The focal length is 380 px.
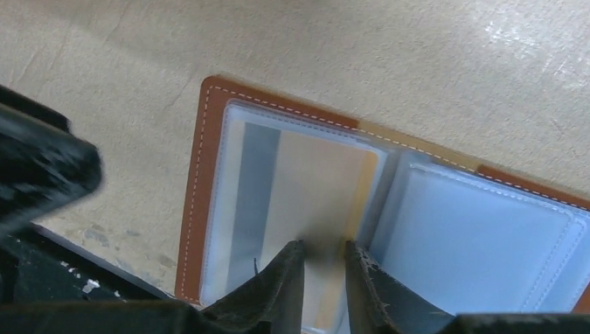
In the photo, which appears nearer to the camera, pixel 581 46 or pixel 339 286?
pixel 581 46

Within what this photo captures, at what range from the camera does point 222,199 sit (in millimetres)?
157

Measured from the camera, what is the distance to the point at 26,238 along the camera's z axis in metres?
0.198

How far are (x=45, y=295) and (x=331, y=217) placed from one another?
164 millimetres

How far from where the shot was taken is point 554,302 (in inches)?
5.04

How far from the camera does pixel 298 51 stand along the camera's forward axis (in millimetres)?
131

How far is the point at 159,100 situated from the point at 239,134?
0.035 meters

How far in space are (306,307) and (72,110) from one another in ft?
0.423

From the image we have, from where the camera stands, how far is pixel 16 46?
6.45 inches

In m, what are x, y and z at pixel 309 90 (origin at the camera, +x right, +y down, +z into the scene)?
(0.005, -0.027, 0.134)

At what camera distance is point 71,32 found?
15.4cm

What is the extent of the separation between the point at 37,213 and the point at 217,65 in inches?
3.04

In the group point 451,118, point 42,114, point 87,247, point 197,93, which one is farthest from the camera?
point 87,247

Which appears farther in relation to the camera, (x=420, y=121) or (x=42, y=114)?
(x=420, y=121)

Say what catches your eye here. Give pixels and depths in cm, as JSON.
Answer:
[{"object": "pale card", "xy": [320, 181], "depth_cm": 14.2}]

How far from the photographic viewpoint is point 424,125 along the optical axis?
12.7 cm

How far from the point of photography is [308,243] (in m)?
0.153

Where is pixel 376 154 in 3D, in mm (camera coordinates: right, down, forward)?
(29, -4, 133)
